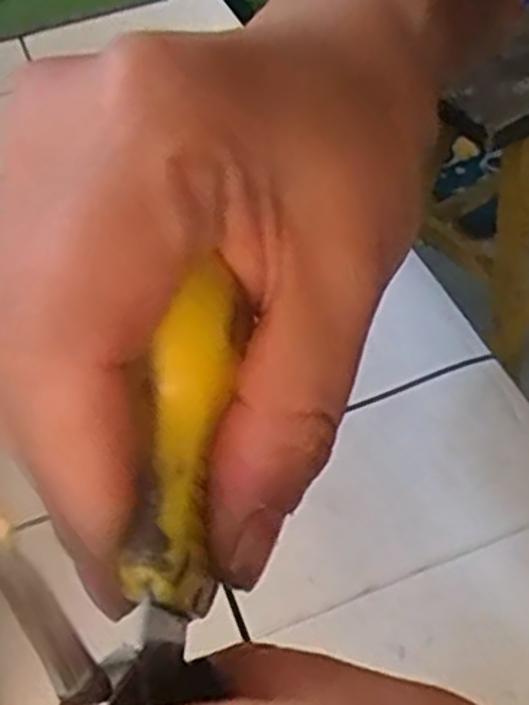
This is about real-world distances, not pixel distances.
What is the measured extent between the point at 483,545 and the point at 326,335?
0.121 m

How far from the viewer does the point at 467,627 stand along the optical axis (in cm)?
21.7

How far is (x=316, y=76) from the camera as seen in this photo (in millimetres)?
134

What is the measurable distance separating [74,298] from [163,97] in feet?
0.096

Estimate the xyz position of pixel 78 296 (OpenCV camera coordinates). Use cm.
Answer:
(-2.3, -0.7, 10.8)

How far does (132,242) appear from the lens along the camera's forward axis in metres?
0.112

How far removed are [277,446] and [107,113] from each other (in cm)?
5.3

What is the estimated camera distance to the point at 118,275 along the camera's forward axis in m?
0.111

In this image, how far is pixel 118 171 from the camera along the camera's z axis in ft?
0.368

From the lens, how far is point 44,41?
44.2 cm

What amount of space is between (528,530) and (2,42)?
1.165 ft

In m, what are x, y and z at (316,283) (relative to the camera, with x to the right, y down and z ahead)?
(0.008, -0.011, 0.134)

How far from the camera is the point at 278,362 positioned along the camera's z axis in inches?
5.13

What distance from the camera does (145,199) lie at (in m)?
0.112

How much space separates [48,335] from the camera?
0.107 metres

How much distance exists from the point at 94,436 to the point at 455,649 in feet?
0.456

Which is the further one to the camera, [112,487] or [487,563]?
[487,563]

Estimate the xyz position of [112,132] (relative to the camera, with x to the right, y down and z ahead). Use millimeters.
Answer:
(-20, -29, 113)

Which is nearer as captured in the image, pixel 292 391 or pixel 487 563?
pixel 292 391
